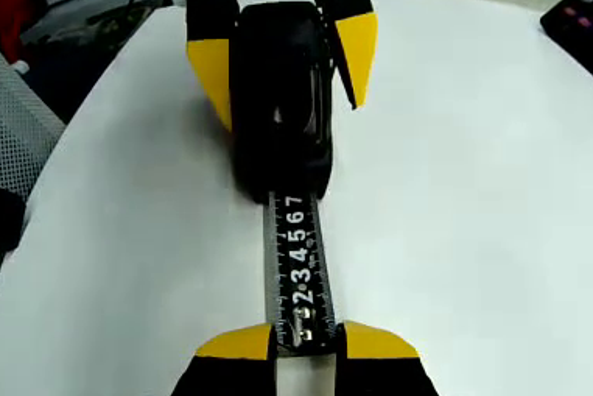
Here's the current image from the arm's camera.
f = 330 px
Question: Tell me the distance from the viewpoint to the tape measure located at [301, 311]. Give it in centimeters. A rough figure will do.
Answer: 12 cm

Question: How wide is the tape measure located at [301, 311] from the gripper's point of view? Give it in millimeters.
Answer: 25 mm

